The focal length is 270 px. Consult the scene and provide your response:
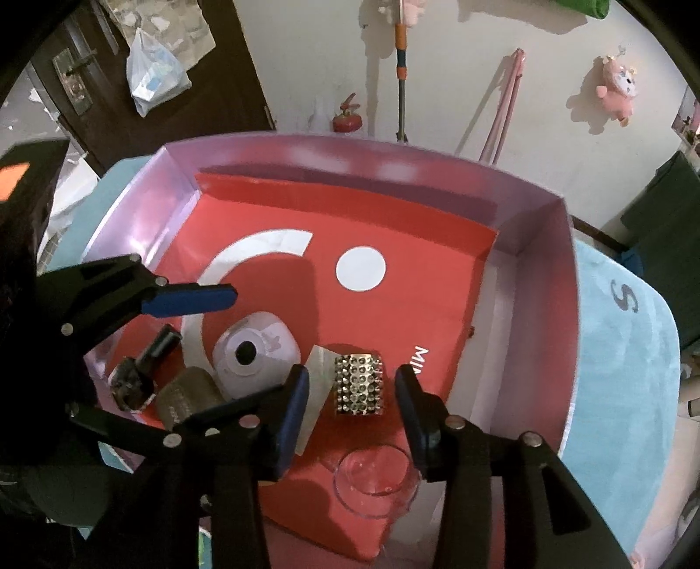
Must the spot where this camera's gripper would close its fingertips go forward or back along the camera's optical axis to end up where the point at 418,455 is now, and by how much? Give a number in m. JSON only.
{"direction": "back", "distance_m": 0.054}

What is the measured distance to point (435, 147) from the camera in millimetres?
990

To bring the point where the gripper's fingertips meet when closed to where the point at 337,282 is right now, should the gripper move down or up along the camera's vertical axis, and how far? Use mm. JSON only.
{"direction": "up", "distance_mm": 50}

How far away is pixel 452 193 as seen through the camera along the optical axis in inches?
5.52

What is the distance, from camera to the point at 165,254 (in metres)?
0.20

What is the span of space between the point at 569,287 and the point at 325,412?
0.466 ft

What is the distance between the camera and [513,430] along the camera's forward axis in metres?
0.10

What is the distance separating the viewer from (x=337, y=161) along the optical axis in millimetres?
151

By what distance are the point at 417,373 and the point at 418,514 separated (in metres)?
0.09

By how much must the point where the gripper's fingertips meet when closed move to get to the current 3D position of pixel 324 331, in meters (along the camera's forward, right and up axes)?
(0.033, -0.017, 0.019)

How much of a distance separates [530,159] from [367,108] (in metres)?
0.73

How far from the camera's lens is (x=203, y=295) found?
0.14 meters

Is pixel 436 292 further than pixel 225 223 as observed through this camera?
No

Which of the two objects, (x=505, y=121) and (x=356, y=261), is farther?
(x=505, y=121)

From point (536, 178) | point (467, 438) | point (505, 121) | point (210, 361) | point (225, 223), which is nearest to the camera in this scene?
point (467, 438)

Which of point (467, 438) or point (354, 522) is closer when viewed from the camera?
point (467, 438)

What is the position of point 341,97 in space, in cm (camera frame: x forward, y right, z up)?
(90.4, -4.0, 88.5)

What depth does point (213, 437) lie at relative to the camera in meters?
0.07

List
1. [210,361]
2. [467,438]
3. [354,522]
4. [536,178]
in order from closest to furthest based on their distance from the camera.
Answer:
1. [467,438]
2. [354,522]
3. [210,361]
4. [536,178]

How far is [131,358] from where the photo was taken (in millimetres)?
147

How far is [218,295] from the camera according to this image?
0.470 ft

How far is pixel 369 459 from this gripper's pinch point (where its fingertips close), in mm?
50

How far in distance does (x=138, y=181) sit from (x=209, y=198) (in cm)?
7.6

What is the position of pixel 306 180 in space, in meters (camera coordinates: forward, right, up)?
(0.174, -0.032, 0.087)

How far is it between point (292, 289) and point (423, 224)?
0.10 metres

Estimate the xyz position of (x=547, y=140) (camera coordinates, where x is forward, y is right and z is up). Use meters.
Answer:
(0.682, 0.767, 0.636)

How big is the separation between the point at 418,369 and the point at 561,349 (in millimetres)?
80
